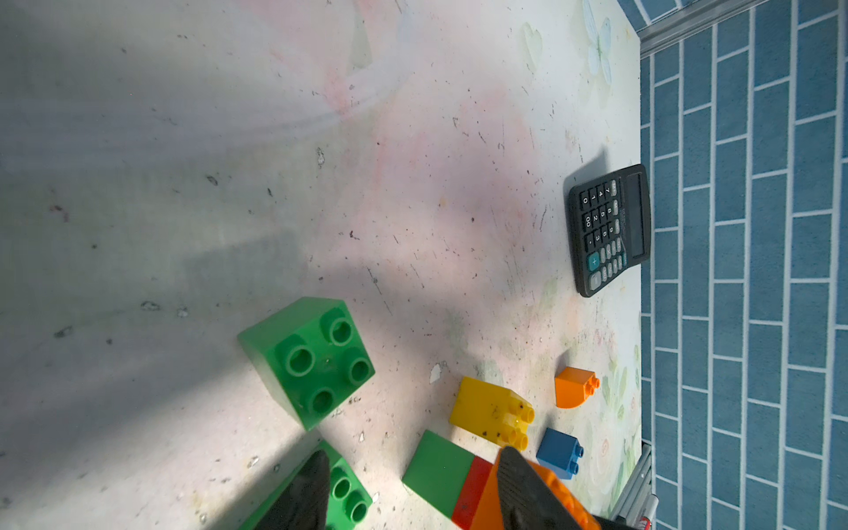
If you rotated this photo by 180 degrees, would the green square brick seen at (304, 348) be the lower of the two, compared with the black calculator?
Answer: no
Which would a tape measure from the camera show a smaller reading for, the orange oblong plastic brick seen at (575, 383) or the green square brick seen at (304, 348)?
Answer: the green square brick
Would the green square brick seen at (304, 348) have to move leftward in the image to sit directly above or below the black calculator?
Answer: no
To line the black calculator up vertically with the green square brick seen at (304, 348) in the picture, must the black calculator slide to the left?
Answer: yes
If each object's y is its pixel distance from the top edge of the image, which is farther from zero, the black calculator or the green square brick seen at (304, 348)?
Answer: the green square brick
